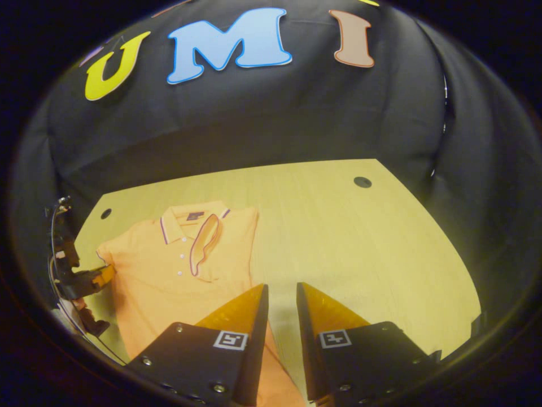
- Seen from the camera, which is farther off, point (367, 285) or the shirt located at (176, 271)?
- It would be the shirt located at (176, 271).
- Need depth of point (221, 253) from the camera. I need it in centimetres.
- 33.6 centimetres or so.
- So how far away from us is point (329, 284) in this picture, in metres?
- 0.271 metres, roughly.
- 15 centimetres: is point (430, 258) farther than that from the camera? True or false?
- true
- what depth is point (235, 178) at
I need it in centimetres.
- That's 55.3 centimetres.
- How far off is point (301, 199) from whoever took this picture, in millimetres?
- Approximately 452 millimetres.
